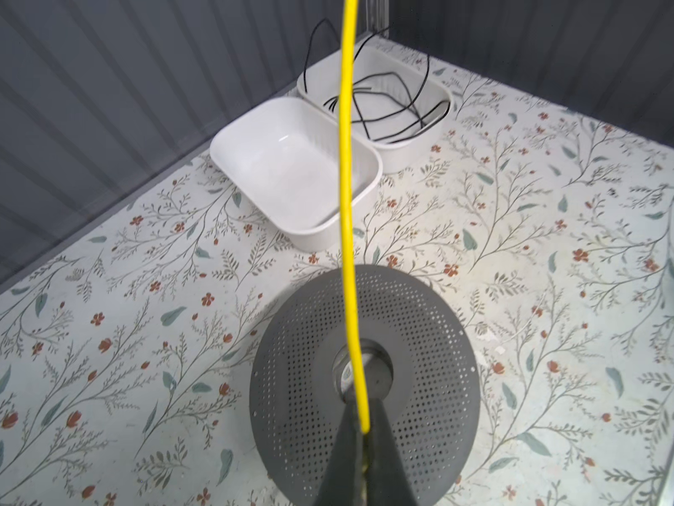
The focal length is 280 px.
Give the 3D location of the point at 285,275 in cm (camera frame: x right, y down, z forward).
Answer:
(-6.5, 2.8, 38.4)

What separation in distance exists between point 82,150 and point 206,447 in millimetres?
433

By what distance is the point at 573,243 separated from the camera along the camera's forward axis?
0.339 m

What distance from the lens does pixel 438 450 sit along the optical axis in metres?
0.211

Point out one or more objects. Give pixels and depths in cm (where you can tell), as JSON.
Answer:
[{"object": "grey perforated spool", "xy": [421, 333], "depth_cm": 25.5}, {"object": "empty white tray", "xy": [308, 238], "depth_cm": 34.8}, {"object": "yellow cable", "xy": [346, 175]}]

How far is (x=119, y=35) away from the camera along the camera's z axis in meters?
0.415

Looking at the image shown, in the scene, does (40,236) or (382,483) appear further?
(40,236)

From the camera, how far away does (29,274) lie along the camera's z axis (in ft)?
1.475

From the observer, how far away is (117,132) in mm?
472

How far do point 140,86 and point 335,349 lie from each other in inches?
18.79

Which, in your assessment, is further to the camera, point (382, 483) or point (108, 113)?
point (108, 113)

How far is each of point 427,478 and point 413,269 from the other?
0.208 m

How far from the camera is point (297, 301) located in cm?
29.0

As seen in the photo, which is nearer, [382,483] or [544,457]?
[382,483]

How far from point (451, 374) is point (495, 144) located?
0.369 m

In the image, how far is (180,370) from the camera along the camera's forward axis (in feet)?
1.133

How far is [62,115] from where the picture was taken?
420 millimetres

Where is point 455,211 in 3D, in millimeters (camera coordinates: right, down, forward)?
(170, -56, 391)
